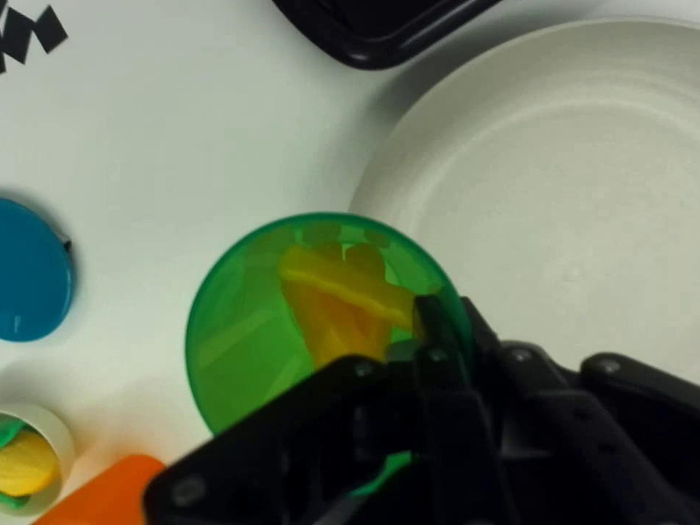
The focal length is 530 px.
Prompt: Estimate the camera's range to the spot at pixel x=360, y=183. A rough figure will do. Use a full sentence.
Response: The range from the camera to the spot at pixel x=360, y=183 is 277 millimeters.

Prompt: Does the cream plate at x=575, y=181 or the blue lid at x=5, y=269 sit farther from the camera? Use a full sentence.
Response: Between the cream plate at x=575, y=181 and the blue lid at x=5, y=269, the greater distance from the camera belongs to the blue lid.

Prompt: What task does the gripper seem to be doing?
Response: It seems to be handling the green cup or the yellow-orange pieces inside it.

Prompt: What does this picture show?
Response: A black gripper is at a green see-through cup with yellow-orange pieces inside, next to a large off-white plate on a white surface.

Prompt: Based on this photo, what's the distance between the blue lid at x=5, y=269 and the small white bowl at x=57, y=438? A rough figure will do. Use a full sentence.
Response: The distance from the blue lid at x=5, y=269 to the small white bowl at x=57, y=438 is 118 millimeters.

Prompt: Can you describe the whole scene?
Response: A black gripper reaches in from the bottom right, over a translucent green cup that holds yellow-orange pieces. A large off-white plate is on the right, and part of a glossy black object shows at the top. Along the left side are a round blue object, a small white container with yellow and green things in it, and part of an orange object.

Prompt: Please report the distance between the lens and the green cup at x=231, y=343. A rough figure will do. Use a full sentence.
Response: The estimated depth of the green cup at x=231, y=343 from the camera is 182 millimeters.

